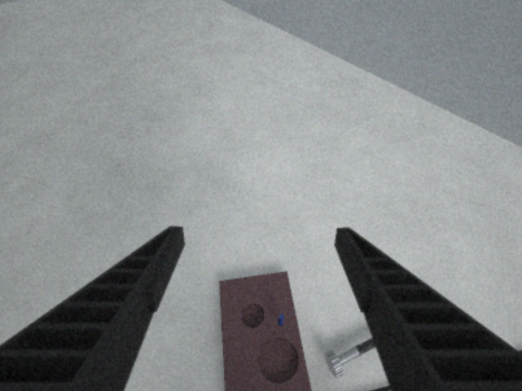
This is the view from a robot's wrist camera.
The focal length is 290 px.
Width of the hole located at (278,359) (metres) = 0.033
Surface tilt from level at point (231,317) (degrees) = 0
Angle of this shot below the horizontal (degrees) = 53
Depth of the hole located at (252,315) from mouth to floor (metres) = 0.009
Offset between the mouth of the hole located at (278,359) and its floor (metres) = 0.008
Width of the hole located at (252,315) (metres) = 0.021
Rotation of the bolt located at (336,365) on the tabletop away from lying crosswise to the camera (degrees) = 23
